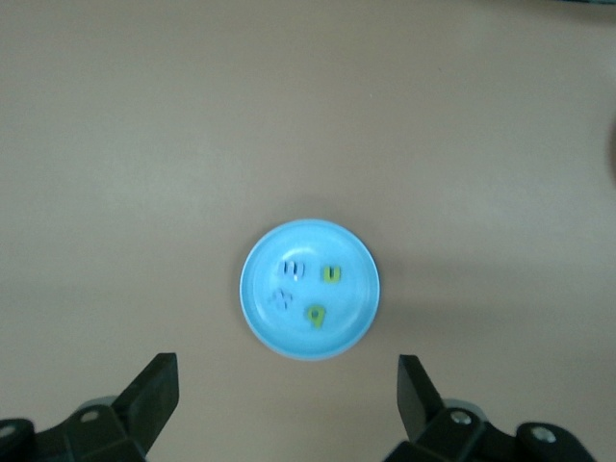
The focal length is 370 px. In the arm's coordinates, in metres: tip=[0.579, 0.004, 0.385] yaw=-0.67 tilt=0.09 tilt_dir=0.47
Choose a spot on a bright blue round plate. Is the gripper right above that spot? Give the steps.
Bright blue round plate: at (309, 283)
Spot straight below the gripper: (294, 276)
Offset right in the image ≈ 0.021 m
Offset up in the image ≈ -0.011 m
Image right, in the arm's axes = (cos(yaw), sin(yaw)) = (cos(-0.67), sin(-0.67)) = (0.784, -0.621)
Image up, in the arm's axes = (-sin(yaw), cos(yaw)) = (0.621, 0.784)
Move = offset right × image right + offset up × image up = 0.021 × (0.784, -0.621) + (-0.011) × (0.621, 0.784) = (0.010, -0.022) m
Goal = tip + move = (0.579, 0.004) + (0.010, -0.022) = (0.589, -0.018) m
Distance to move = √(0.010² + (-0.022)²) = 0.024 m
Lined up (within 0.02 m)? 0.024 ≥ 0.02, so no
